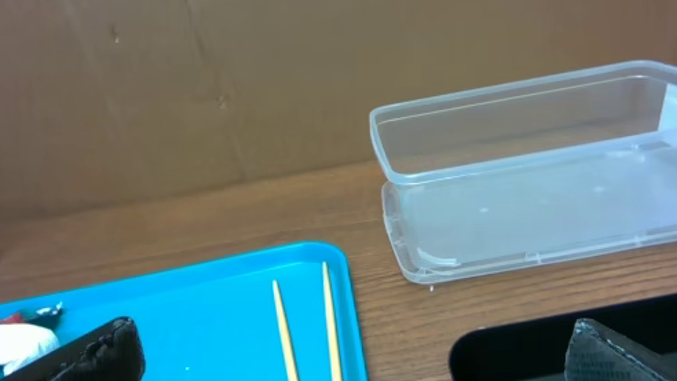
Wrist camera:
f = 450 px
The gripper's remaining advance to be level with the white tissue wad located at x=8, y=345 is 0.189 meters.
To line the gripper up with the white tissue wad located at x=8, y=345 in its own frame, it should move 0.273 meters to the left and 0.195 meters down.
